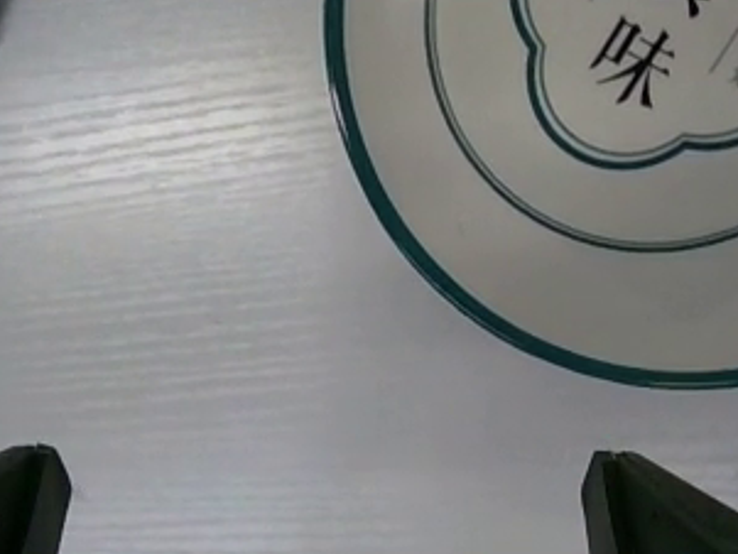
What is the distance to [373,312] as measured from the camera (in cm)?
26.9

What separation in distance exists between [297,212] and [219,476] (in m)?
0.083

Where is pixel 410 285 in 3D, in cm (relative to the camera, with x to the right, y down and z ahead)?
(1.1, 0.3, 26.7)

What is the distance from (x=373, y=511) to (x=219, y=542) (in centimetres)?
4.9

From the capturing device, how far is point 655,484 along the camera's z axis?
12.6 cm

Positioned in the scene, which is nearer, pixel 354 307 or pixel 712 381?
pixel 712 381

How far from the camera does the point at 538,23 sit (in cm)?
24.8

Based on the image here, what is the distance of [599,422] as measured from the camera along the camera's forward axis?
0.268m

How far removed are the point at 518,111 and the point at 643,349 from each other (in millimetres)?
71

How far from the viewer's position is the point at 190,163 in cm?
26.7

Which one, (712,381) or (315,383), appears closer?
(712,381)

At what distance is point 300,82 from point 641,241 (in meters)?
0.099

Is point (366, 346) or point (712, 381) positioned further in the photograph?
point (366, 346)

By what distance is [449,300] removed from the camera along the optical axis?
0.818ft

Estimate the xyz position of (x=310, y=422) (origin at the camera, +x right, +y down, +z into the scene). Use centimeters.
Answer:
(-1.7, 4.3, 27.7)

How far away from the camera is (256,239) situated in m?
0.269

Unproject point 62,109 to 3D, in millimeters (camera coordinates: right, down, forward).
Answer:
(-85, -46, 268)

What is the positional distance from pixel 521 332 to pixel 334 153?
0.069 meters

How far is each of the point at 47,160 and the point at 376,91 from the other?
0.312 ft

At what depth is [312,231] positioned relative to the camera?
0.875ft

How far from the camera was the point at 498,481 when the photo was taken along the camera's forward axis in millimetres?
274
